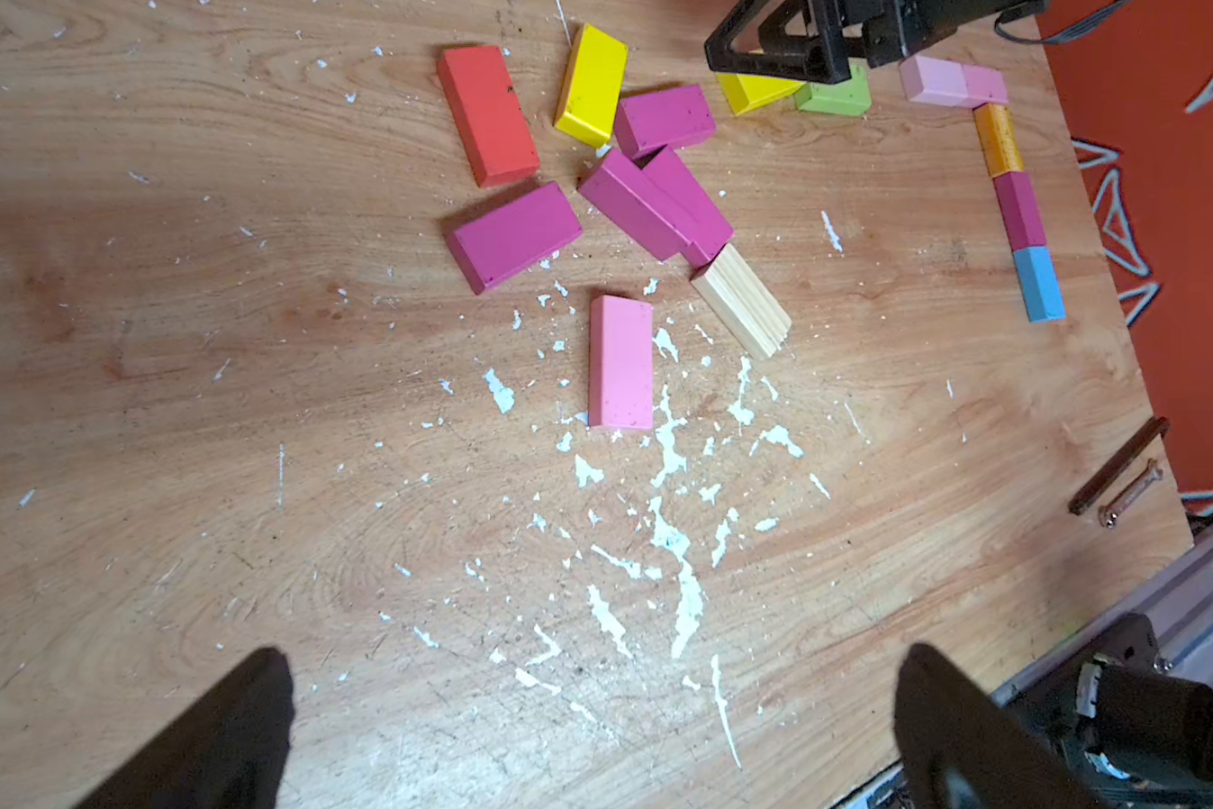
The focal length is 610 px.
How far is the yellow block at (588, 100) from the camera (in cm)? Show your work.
True size: about 6.1 cm
Edge pixels: (580, 141), (603, 32)
Apparent size = sqrt((603 - 580)^2 + (141 - 32)^2) = 111 px
Depth = focal length * true size / apparent size = 610 * 6.1 / 111 = 33.5 cm
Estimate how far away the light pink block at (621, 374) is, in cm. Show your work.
True size: about 6.0 cm
Edge pixels: (620, 429), (623, 298)
Apparent size = sqrt((623 - 620)^2 + (429 - 298)^2) = 131 px
Depth = focal length * true size / apparent size = 610 * 6.0 / 131 = 27.9 cm
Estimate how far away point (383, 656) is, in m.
0.234
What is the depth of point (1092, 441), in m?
0.497
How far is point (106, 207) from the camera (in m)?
0.222
